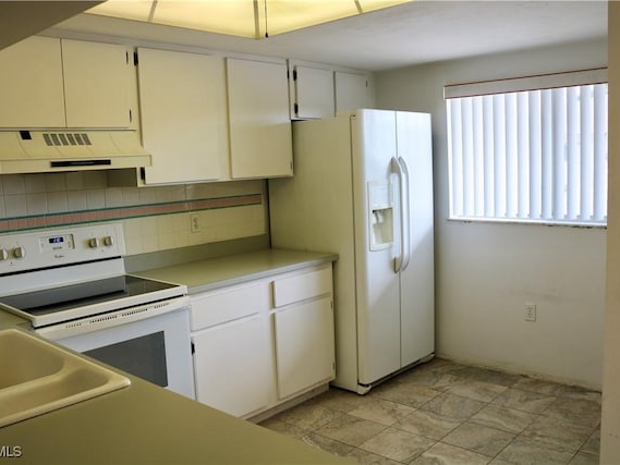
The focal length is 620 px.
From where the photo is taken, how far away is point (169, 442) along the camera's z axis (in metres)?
1.13

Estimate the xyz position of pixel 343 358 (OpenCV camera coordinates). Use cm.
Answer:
(21, 79, 384)

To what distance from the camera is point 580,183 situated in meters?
3.67

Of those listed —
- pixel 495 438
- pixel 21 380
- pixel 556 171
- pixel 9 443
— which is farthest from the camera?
pixel 556 171

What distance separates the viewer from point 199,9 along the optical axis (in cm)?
285

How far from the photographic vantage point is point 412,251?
159 inches

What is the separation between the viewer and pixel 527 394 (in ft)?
12.3

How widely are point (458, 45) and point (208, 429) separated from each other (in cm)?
297

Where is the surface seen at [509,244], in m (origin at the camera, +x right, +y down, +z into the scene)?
(1.29, 0.08, 4.02)

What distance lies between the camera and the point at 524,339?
403cm

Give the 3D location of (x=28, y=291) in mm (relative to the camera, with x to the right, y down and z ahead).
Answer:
(-1291, 270, 2796)

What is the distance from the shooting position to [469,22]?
2.98 metres

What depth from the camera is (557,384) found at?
388cm

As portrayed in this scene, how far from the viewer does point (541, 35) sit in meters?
3.34

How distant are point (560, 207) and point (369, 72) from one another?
1.62 metres

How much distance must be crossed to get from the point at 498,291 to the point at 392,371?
892 mm

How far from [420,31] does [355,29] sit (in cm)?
35

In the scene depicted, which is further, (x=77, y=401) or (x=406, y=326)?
(x=406, y=326)

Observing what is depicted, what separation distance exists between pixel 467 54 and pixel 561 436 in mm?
2307

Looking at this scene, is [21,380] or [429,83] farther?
[429,83]

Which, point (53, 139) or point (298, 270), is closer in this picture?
point (53, 139)

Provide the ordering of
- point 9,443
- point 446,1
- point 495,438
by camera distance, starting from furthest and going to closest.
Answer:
point 495,438, point 446,1, point 9,443

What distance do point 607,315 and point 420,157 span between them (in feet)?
7.12
